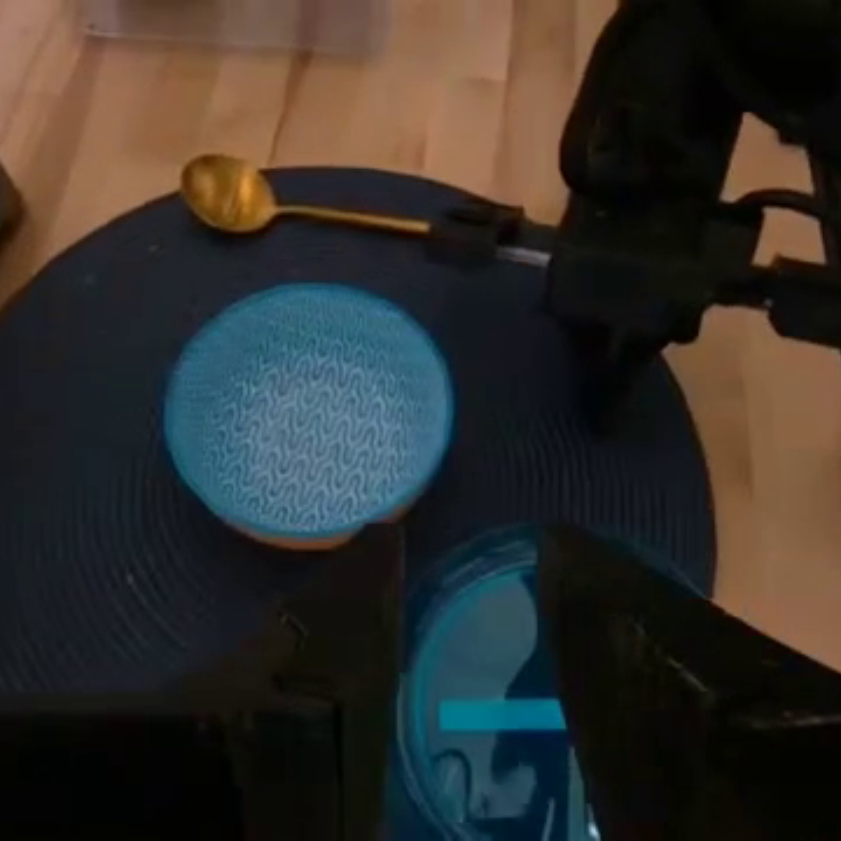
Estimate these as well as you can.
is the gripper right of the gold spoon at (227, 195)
yes

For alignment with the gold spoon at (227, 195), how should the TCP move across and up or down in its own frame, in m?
left 0.111 metres, then up 0.034 metres

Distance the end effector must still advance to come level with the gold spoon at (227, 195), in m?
0.331 metres

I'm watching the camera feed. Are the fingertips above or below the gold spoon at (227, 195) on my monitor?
below

